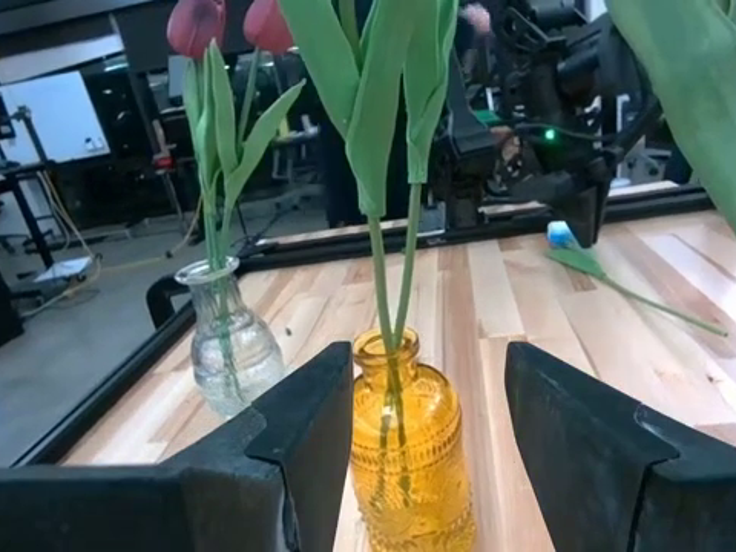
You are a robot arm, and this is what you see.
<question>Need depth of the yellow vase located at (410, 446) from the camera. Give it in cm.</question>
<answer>23.0cm.</answer>
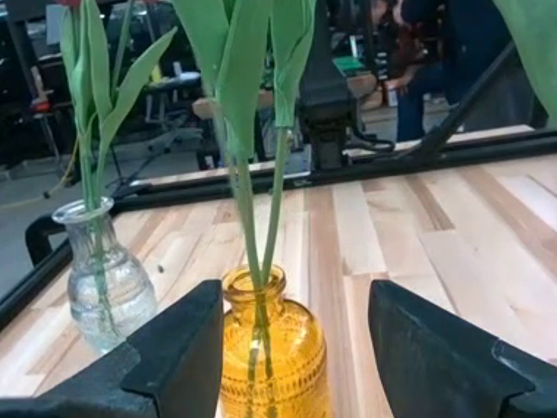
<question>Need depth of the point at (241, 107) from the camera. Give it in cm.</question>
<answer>17.1cm.</answer>
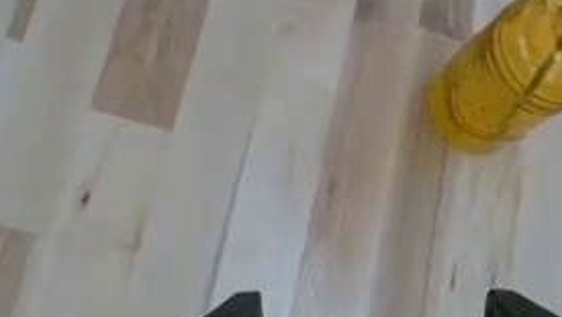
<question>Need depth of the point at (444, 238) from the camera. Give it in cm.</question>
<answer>39.2cm.</answer>
